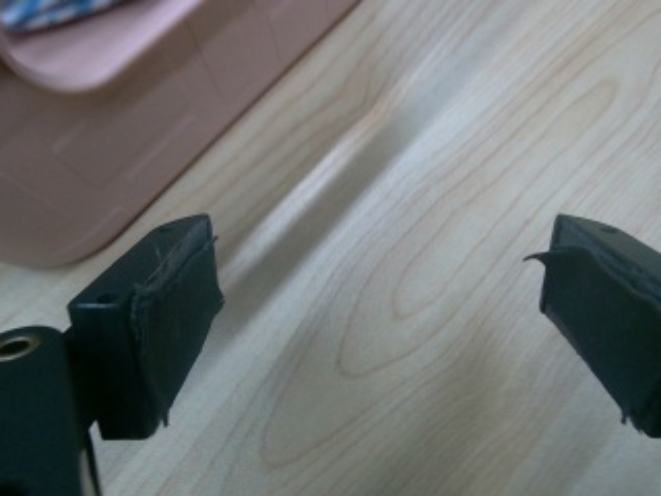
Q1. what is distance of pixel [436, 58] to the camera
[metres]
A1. 0.153 metres

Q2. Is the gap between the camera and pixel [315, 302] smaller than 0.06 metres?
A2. no

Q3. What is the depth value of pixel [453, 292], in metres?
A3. 0.124 metres

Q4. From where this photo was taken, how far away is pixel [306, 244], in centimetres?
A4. 13.5 centimetres

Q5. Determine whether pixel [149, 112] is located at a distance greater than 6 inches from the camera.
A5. no

